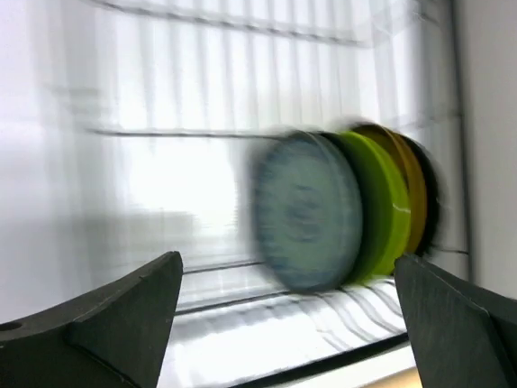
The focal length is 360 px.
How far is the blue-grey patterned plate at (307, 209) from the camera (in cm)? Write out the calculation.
True size ≈ 13.6 cm
Edges: (300, 132), (314, 290)
Size in the image = √((314 - 300)² + (290 - 132)²) = 159 px
Distance = focal length × true size / size in the image = 360 × 13.6 / 159 = 30.8 cm
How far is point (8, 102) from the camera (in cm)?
28.1
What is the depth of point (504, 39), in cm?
42.7
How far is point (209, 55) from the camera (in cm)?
35.1
